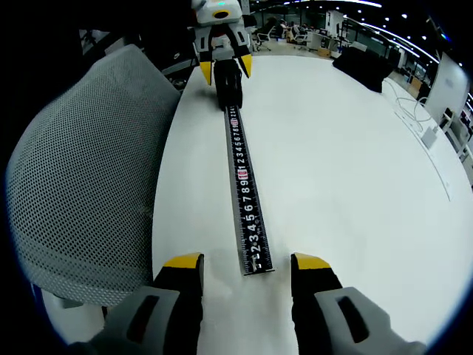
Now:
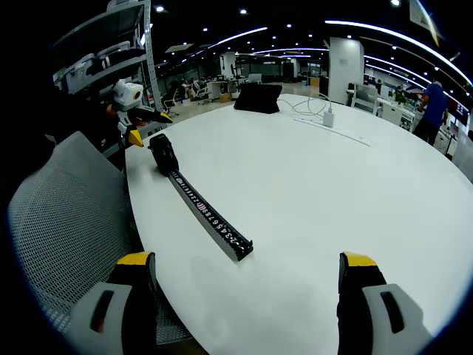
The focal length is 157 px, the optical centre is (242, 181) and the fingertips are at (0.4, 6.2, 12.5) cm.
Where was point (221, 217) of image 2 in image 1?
[258, 206]
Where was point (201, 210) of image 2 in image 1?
[240, 179]
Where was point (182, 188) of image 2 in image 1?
[231, 135]
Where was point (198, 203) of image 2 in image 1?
[241, 166]
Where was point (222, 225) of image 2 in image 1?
[254, 219]
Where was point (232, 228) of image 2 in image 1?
[263, 230]
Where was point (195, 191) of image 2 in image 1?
[245, 147]
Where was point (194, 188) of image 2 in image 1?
[246, 142]
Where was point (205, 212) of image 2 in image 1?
[243, 185]
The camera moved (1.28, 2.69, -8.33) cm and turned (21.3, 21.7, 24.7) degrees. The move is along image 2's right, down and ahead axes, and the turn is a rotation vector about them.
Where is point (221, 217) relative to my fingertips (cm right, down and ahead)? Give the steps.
In image 1: (258, 206)
Lens distortion: small
With the camera's turn undone = (258, 206) rotated by (-21.3, -21.7, -24.7) degrees = (222, 276)
Disparity in y = 276 − 217 = 59 px
Pixels from centre = 276 − 181 = 95 px
Depth = (focal length × move down − pixels from centre × move ahead) / disparity = (157 × 2.69 − 95 × (-8.33)) / 59 = (422.33 − (-791.35)) / 59 = 1213.68 / 59 = 20.6 cm
Right of the camera = (x − centre x) × depth / focal length = (221 − 242) × 20.6 / 157 = -2.8 cm
Down from the camera = (y − centre y) × depth / focal length = (217 − 181) × 20.6 / 157 = 4.7 cm
From the fingertips = (right, down, depth) − fingertips = (-2.8, 4.7, 20.6) − (0.4, 6.2, 12.5) = (-3.2, -1.5, 8.1) cm
Between the fingers? no
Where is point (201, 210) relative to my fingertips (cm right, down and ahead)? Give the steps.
In image 1: (240, 179)
Lens distortion: small
With the camera's turn undone = (240, 179) rotated by (-21.3, -21.7, -24.7) degrees = (189, 257)
Disparity in y = 257 − 210 = 47 px
Pixels from centre = 257 − 181 = 76 px
Depth = (focal length × move down − pixels from centre × move ahead) / disparity = (157 × 2.69 − 76 × (-8.33)) / 47 = (422.33 − (-633.08)) / 47 = 1055.41 / 47 = 22.5 cm
Right of the camera ≈ -6.1 cm
Down from the camera ≈ 4.3 cm
From the fingertips = (right, down, depth) − fingertips = (-6.1, 4.3, 22.5) − (0.4, 6.2, 12.5) = (-6.5, -1.9, 10.0) cm
Between the fingers? no
